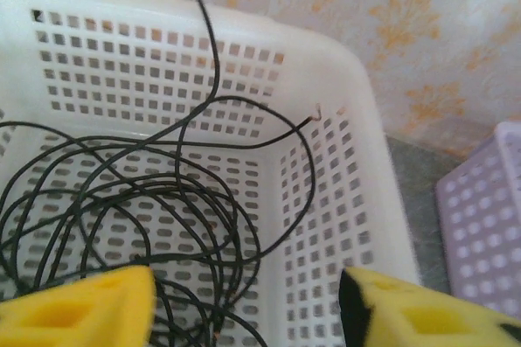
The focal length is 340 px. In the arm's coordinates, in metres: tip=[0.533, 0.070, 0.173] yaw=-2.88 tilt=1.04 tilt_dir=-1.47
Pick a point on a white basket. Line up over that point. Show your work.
White basket: pixel (329, 89)
Going straight down, the gripper lands at: (187, 337)
Gap right in the image ≈ 0.075 m
Gap up in the image ≈ 0.140 m
Image right, in the arm's axes = (cos(yaw), sin(yaw)) = (cos(-2.88), sin(-2.88)) = (-0.966, -0.259)
Image up, in the arm's axes = (-sin(yaw), cos(yaw)) = (0.259, -0.966)
Move = gap right × image right + gap up × image up = 0.075 × (-0.966, -0.259) + 0.140 × (0.259, -0.966) = (-0.036, -0.155) m
New position = tip + move = (0.533, 0.070) + (-0.036, -0.155) = (0.497, -0.085) m
Distance to move = √((-0.036)² + (-0.155)²) = 0.159 m
Lined up before the move (within 0.02 m)? 0.159 ≥ 0.02, so no
